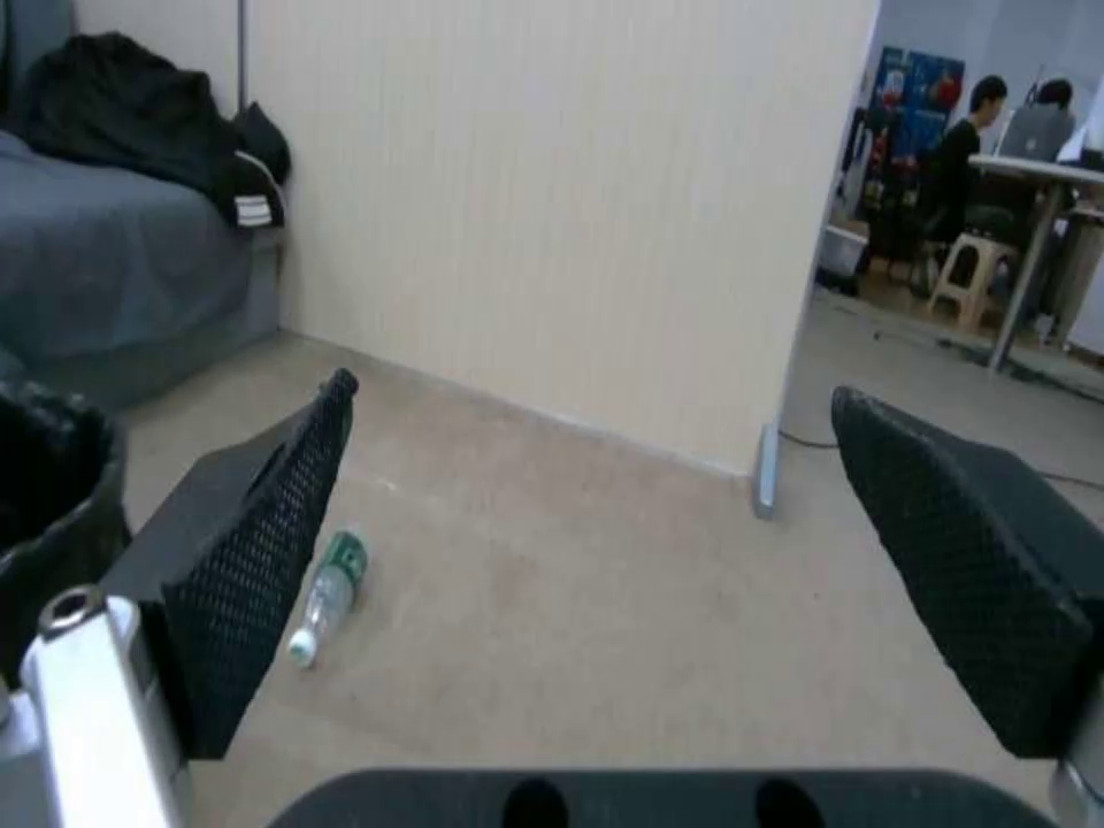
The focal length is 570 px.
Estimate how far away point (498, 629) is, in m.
0.769
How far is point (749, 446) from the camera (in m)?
1.252
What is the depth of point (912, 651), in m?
0.900
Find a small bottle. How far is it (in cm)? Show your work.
Location: (343, 567)
Opposite edges: (309, 592), (348, 609)
Size in pixels = √((348 - 309)² + (609 - 592)²) = 43 px
Actual size ≈ 5.0 cm
Depth = focal length × actual size / size in pixels = 570 × 5.0 / 43 = 66.3 cm
